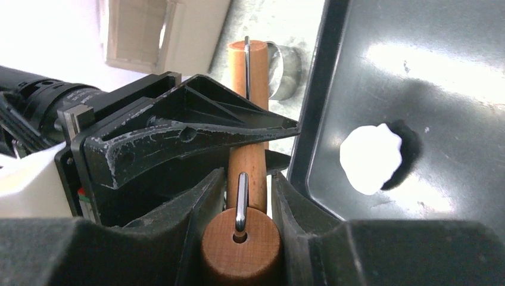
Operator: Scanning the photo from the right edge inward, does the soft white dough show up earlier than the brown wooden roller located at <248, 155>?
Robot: yes
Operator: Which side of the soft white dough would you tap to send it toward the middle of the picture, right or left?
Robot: right
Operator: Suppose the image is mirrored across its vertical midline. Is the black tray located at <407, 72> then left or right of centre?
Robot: left
